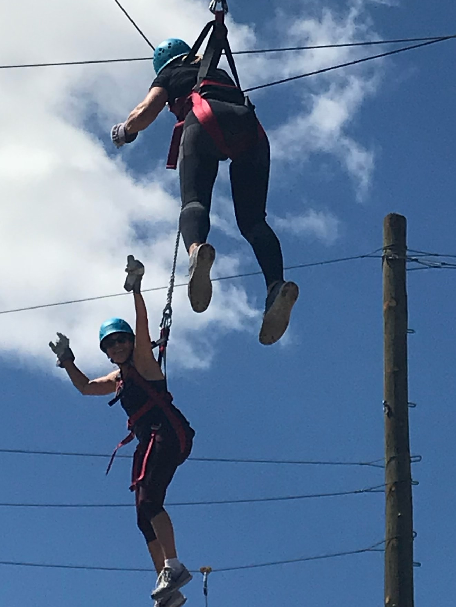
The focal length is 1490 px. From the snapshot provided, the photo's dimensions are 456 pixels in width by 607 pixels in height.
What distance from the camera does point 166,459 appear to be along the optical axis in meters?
7.33

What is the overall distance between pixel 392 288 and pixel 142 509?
15.3ft

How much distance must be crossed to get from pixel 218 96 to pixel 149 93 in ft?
1.17

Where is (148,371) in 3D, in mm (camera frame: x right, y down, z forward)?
(-387, 333, 7353)

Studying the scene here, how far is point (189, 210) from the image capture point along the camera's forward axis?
6.94m

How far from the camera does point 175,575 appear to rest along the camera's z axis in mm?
7197

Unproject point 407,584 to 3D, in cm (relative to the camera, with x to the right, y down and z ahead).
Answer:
(126, 197, 1063)

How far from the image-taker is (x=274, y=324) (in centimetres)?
697

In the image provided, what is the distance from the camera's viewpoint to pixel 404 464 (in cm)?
1094

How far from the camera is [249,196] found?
7236 mm

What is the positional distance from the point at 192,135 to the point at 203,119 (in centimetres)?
9

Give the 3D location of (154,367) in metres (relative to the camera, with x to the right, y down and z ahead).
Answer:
(-0.36, 0.31, 7.37)

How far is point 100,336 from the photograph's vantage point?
735 centimetres

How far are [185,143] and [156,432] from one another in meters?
1.41

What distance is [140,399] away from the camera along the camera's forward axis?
735 centimetres

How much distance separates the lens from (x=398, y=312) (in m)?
11.4
